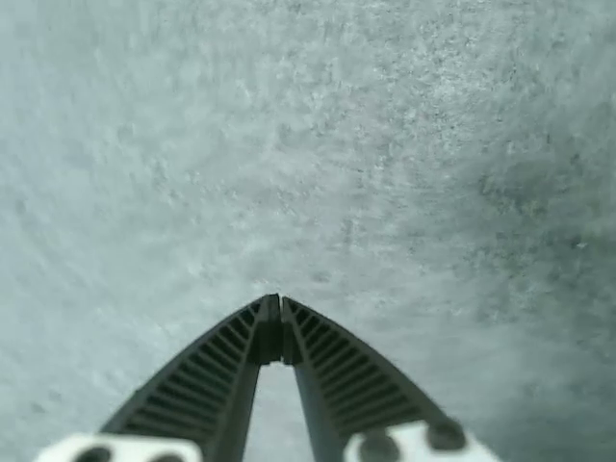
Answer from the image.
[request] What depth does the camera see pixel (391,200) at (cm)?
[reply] about 27.0 centimeters
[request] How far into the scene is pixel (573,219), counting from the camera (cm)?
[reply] about 24.9 centimeters
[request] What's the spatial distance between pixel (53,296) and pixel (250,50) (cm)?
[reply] about 21.6 centimeters
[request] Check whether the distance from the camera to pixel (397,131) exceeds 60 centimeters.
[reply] no
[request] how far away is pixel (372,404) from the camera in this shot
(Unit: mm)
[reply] about 87 millimeters
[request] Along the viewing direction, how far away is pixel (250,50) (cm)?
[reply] about 29.9 centimeters
